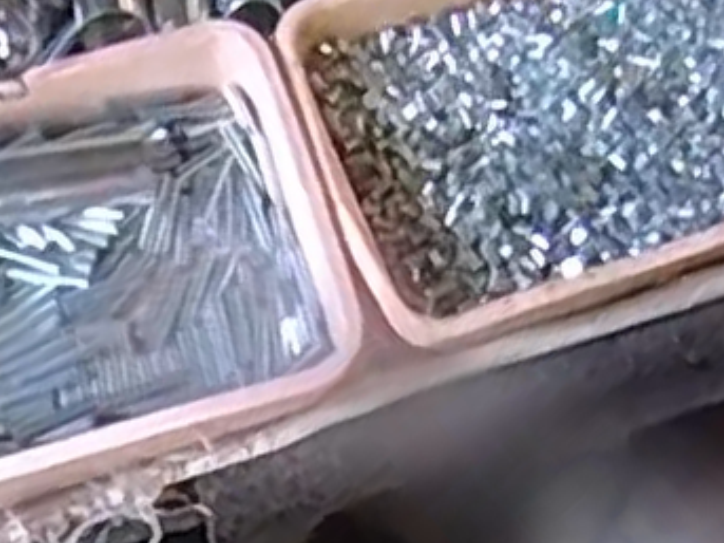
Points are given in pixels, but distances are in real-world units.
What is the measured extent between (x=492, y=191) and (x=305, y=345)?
0.085 m

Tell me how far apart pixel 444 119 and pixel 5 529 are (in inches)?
7.94

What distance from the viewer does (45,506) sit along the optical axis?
1.352 ft

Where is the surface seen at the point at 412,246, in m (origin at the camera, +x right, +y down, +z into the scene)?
(0.017, -0.009, 0.425)

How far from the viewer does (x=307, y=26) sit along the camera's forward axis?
445 mm

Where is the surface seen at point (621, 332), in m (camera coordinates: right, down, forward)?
(0.089, 0.021, 0.423)

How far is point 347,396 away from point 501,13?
0.157 m

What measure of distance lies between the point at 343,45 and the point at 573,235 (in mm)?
109

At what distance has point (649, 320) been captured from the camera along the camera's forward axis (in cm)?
42.4

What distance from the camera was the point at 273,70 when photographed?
1.407 feet

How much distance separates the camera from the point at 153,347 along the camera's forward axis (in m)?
0.426

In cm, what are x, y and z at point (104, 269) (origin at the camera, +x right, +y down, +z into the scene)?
(-8.8, -0.1, 43.8)

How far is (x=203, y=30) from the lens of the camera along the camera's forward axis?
0.438m

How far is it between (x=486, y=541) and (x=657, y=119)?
0.505 m

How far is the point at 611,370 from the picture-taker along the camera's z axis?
42.9 centimetres

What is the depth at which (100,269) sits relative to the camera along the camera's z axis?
43.7cm

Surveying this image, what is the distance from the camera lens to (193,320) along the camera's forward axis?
43.0cm

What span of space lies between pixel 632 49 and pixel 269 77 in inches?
5.33

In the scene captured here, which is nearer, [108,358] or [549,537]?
[108,358]
